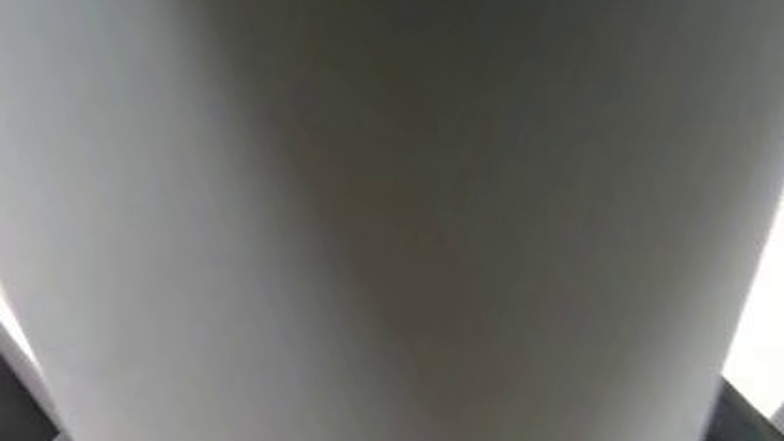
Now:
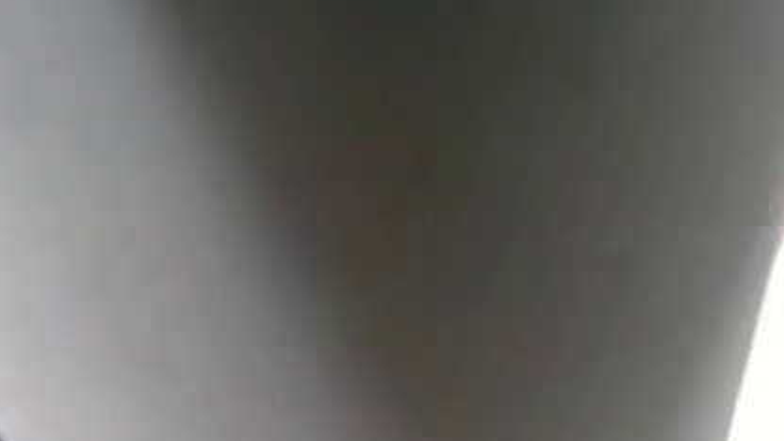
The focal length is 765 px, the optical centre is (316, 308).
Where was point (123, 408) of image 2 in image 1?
[110, 144]
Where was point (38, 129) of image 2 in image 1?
out of view
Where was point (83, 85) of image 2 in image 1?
out of view
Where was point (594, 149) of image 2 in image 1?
out of view
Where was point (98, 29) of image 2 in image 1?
out of view
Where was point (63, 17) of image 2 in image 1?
out of view
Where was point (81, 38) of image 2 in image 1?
out of view
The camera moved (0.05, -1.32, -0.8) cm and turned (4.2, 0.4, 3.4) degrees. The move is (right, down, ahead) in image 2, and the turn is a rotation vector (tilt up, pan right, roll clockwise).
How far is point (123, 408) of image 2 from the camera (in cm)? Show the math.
Same point in image 1: (110, 144)
Lens distortion: small
With the camera's turn undone = (110, 144) rotated by (-4.2, -0.4, -3.4) degrees = (99, 214)
Parallax in y = 214 - 408 = -194 px
Pixels from centre = 214 - 308 = -94 px
Depth = (focal length * move down - pixels from centre * move ahead) / parallax = (765 * (-1.32) - (-94) * (-0.8)) / (-194) = (-1009.8 - 75.2) / (-194) = -1085 / (-194) = 5.6 cm
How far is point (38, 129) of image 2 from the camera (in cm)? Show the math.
Same point in image 1: out of view, so can't triangulate
Depth: about 4.7 cm
